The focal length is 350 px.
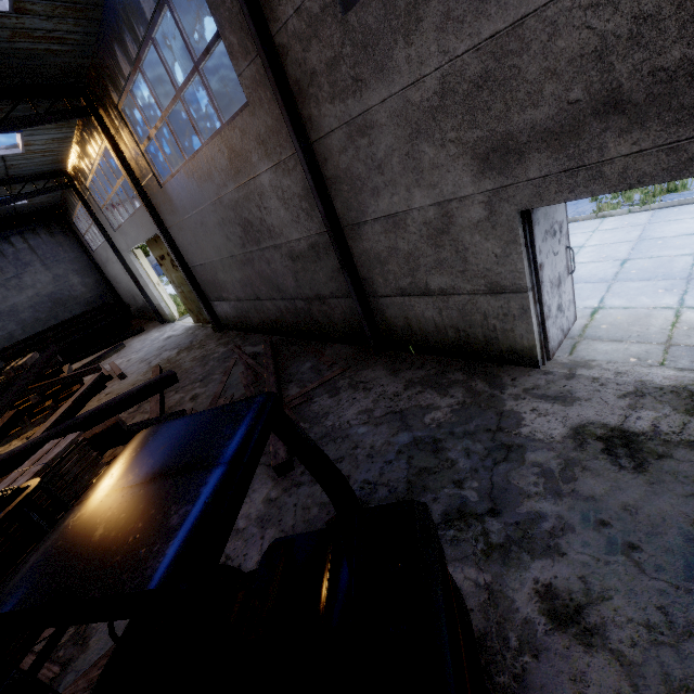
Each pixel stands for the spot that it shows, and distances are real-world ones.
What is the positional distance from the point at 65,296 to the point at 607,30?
27.8 m

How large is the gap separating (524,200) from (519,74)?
3.77 feet

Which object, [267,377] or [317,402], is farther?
[267,377]

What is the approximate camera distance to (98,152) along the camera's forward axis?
39.0 feet

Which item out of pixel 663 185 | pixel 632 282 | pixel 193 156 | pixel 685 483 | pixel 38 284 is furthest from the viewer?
pixel 38 284

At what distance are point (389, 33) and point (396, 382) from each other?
456cm

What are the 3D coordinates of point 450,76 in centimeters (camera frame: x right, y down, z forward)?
(109, -286, 366)

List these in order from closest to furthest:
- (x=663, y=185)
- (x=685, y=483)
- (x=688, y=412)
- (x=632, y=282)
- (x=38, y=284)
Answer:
(x=685, y=483)
(x=688, y=412)
(x=632, y=282)
(x=663, y=185)
(x=38, y=284)

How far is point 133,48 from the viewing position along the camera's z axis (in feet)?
23.5

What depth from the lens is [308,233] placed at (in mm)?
6648

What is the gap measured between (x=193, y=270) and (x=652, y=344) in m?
12.0

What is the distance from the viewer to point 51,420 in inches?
264

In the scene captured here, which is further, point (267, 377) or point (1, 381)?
point (1, 381)

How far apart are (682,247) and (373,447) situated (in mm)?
6945

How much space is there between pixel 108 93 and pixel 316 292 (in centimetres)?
781

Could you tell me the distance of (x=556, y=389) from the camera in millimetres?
4410

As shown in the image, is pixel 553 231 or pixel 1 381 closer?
pixel 553 231

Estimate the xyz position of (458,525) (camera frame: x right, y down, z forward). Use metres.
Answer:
(1.08, 1.73, 3.36)

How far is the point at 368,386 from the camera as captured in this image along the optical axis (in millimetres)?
6070

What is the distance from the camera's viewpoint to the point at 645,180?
309cm

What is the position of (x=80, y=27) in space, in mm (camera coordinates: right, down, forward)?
(-5754, -6902, 7500)

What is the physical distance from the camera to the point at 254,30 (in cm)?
469

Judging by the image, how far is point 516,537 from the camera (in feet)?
10.1
